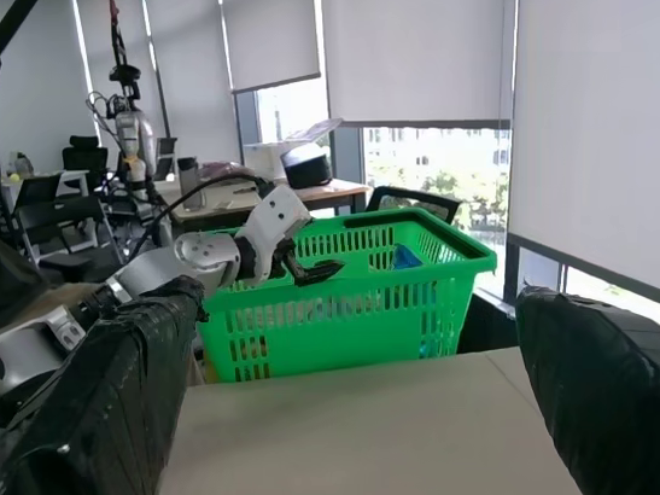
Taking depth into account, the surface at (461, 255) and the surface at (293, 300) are 25 centimetres apart.
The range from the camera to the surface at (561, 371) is 8 centimetres.
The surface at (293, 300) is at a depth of 52 centimetres.
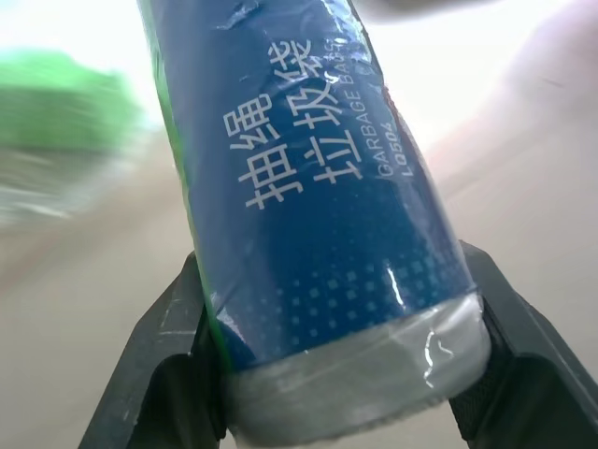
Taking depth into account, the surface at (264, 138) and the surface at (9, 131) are 24 centimetres apart.
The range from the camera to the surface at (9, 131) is 22 centimetres.
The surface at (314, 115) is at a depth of 6 centimetres.
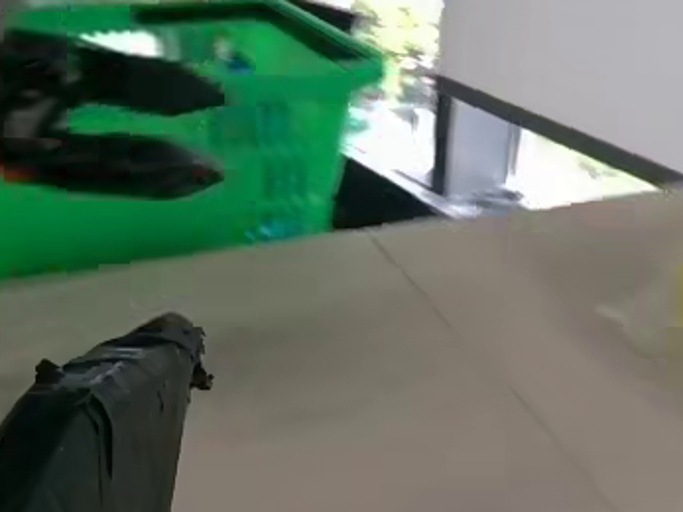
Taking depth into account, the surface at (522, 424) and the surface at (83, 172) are 23 centimetres apart.
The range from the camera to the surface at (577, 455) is 35 centimetres.
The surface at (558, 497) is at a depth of 33 centimetres.
